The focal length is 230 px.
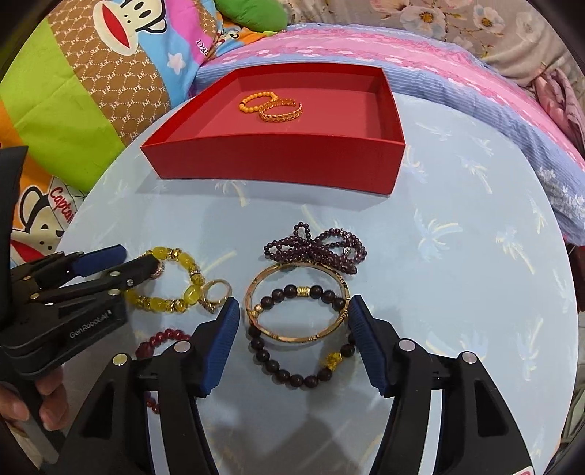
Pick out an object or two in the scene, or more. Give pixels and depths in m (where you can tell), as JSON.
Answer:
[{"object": "purple bead strand", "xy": [318, 246]}, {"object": "gold bangle", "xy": [296, 305]}, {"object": "round table", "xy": [456, 255], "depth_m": 0.135}, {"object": "red bead bracelet", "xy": [160, 339]}, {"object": "orange bead bracelet", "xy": [252, 100]}, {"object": "red box", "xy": [277, 160], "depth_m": 0.165}]

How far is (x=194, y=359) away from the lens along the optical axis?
0.069 m

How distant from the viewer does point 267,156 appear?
0.163 meters

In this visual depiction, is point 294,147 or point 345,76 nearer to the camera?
point 294,147

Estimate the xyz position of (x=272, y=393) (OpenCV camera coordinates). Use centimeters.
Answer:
(-1.2, 8.4, 10.8)

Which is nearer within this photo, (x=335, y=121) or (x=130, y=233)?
(x=130, y=233)

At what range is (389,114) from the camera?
0.182 meters

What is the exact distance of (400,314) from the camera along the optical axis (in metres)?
0.122

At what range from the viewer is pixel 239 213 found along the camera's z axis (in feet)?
0.576

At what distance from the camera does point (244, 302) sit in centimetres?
13.8

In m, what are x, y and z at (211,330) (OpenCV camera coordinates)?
(-0.034, 0.035, 0.085)

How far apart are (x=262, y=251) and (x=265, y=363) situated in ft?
0.246

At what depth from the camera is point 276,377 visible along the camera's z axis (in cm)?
11.2

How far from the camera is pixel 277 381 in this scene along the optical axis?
112 mm

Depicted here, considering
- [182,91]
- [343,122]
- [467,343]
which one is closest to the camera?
[467,343]

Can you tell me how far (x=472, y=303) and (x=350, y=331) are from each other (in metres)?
0.091

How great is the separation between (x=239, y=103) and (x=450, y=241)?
334 millimetres

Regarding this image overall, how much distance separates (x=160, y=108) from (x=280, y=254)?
419 millimetres
